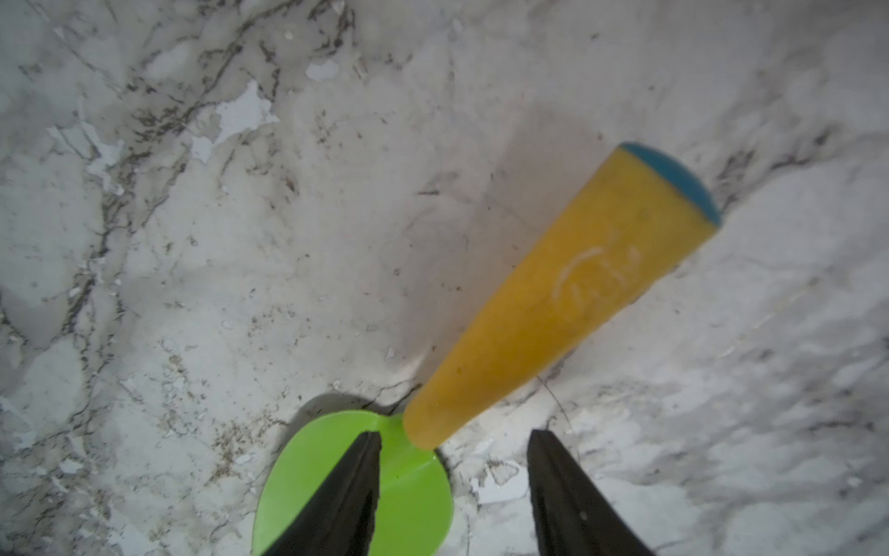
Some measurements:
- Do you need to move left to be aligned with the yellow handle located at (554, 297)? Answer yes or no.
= No
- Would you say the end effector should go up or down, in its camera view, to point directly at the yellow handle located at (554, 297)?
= up
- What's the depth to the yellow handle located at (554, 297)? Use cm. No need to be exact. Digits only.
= 7
